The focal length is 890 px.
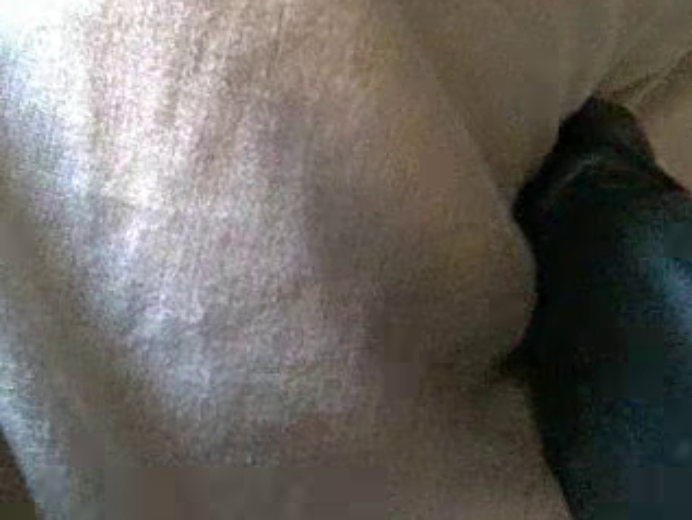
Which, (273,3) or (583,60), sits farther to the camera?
(583,60)

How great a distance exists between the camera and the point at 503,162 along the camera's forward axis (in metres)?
0.08

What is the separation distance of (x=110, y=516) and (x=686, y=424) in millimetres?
43

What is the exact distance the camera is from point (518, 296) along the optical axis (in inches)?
3.05

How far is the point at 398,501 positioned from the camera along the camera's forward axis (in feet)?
0.25

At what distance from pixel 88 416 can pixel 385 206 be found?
1.04 inches

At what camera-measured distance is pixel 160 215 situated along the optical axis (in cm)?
5.9

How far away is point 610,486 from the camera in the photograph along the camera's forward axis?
0.234 feet

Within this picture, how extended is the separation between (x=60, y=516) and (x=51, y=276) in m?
0.02

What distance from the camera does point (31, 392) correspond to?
6.0 cm

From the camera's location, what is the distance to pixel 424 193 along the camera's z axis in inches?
2.59

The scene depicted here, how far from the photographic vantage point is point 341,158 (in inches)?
2.42

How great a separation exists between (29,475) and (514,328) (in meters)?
0.04

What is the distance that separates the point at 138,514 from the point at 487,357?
33 millimetres

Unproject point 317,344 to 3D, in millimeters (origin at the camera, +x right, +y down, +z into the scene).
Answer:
(-2, 6, 65)

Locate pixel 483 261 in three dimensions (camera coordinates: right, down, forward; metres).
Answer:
(0.011, 0.000, 0.072)

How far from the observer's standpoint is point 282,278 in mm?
62

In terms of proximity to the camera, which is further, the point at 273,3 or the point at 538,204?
the point at 538,204

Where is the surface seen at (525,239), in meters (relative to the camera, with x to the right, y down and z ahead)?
(0.015, -0.002, 0.077)

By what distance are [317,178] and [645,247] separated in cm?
2.6
